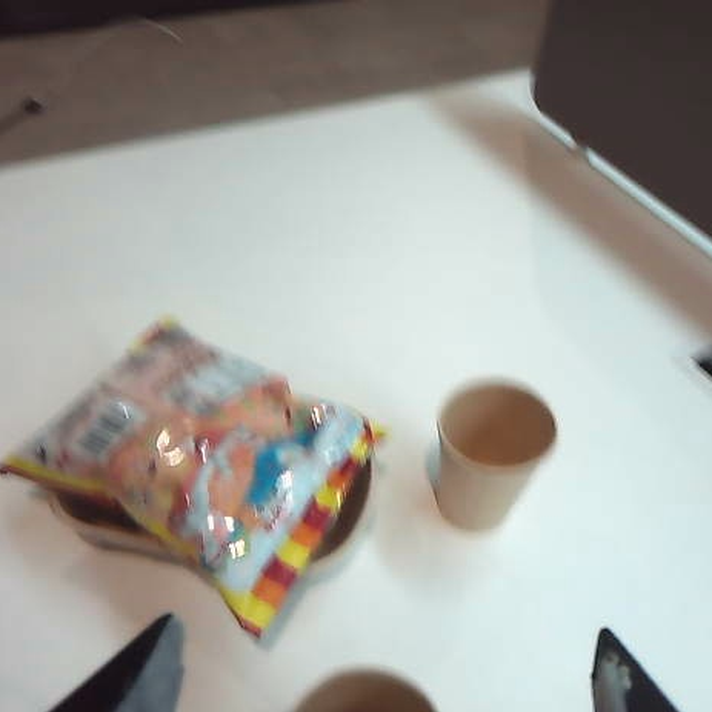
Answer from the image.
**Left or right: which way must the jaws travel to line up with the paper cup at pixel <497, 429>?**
The paper cup at pixel <497, 429>? right.

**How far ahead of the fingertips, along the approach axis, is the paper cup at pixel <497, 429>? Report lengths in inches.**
Around 12.3 inches forward.

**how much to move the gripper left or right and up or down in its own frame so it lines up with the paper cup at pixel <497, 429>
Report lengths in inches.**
Go 1.3 inches right and 7.7 inches down.

